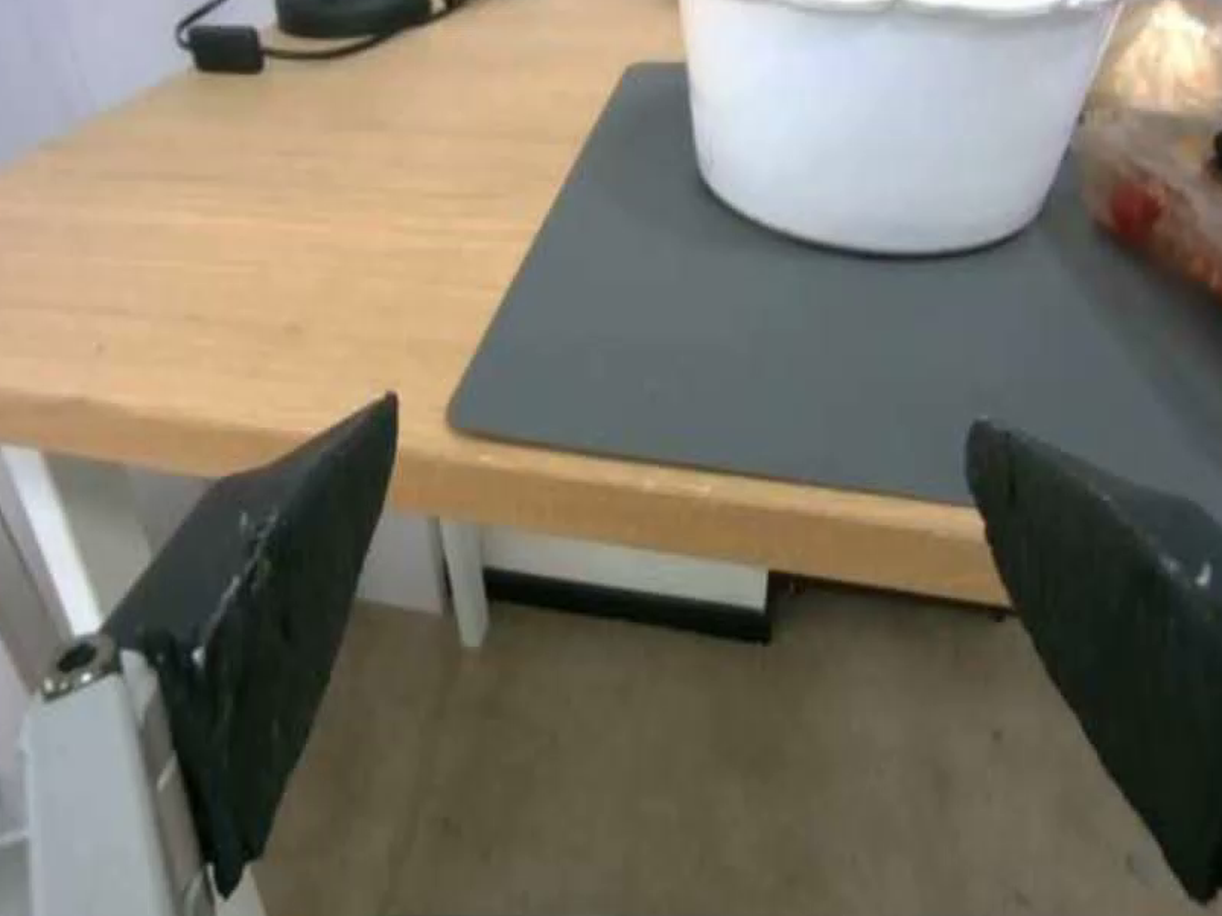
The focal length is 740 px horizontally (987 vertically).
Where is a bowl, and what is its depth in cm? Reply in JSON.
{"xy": [898, 76], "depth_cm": 30.1}
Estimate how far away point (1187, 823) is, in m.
0.080
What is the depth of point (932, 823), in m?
1.012
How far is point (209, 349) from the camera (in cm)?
31.6
